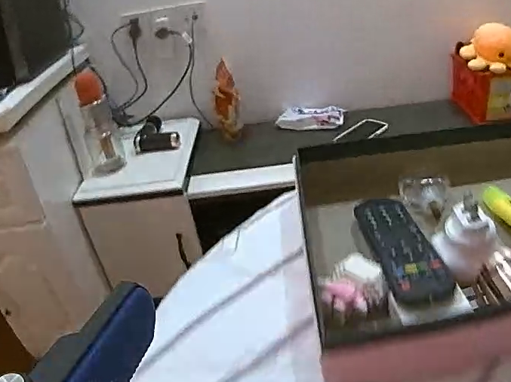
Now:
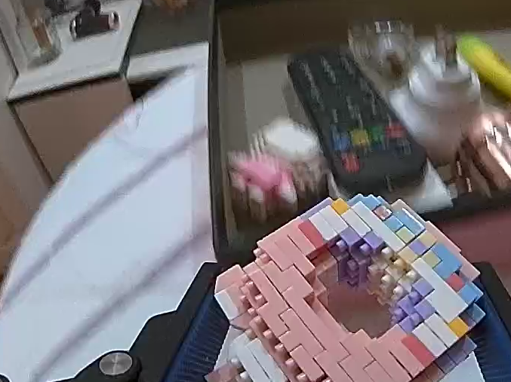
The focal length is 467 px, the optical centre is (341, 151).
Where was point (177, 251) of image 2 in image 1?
[279, 342]
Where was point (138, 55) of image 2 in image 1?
[198, 175]
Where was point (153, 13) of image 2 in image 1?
[210, 136]
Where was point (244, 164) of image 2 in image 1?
[329, 285]
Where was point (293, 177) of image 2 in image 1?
[365, 294]
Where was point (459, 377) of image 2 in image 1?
out of view
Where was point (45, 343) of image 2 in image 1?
out of view
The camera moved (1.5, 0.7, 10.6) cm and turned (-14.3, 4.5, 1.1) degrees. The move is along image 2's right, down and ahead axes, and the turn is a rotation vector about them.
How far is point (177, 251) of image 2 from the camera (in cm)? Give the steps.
In image 1: (279, 342)
Lens distortion: too large to triangulate
Depth by eye ≈ 21.9 cm
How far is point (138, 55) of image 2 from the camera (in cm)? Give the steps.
In image 1: (198, 175)
Lens distortion: too large to triangulate
Depth by eye ≈ 99.3 cm
